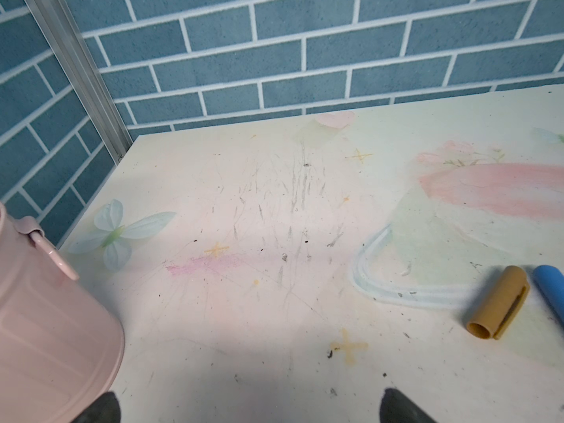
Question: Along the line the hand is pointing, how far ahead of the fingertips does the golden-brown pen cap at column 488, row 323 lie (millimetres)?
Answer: around 60 mm

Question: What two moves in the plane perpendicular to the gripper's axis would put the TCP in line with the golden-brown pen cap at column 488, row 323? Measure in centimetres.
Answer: right: 14.4 cm; down: 2.4 cm

